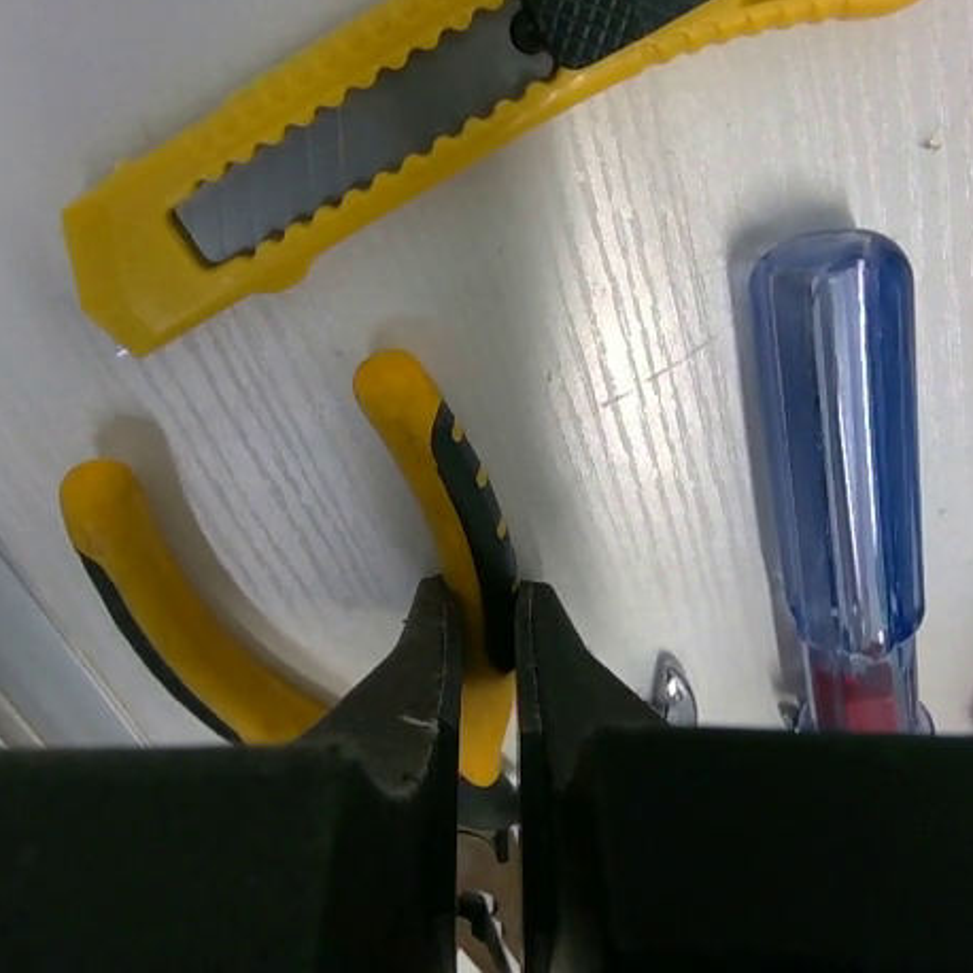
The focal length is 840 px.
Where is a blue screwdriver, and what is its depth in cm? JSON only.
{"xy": [835, 442], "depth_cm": 12.5}
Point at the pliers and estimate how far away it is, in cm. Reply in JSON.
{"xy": [438, 464], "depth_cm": 12.9}
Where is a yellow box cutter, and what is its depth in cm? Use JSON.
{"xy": [447, 103], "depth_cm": 10.7}
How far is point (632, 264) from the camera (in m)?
0.125
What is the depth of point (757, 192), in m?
0.121
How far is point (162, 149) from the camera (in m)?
0.107
